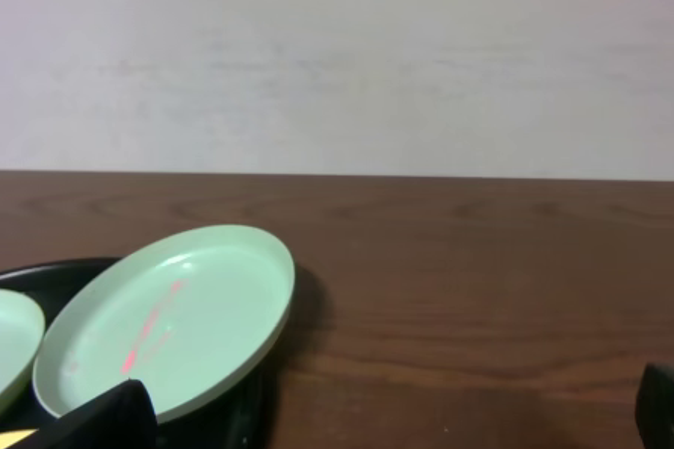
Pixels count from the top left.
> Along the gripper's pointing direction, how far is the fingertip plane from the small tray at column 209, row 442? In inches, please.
5.3 in
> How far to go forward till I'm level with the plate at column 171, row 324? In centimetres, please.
22.7 cm
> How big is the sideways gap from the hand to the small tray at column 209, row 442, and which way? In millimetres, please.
101 mm left
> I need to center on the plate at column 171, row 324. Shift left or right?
left
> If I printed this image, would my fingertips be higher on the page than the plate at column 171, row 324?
no
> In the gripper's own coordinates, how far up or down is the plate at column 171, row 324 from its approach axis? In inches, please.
5.5 in down
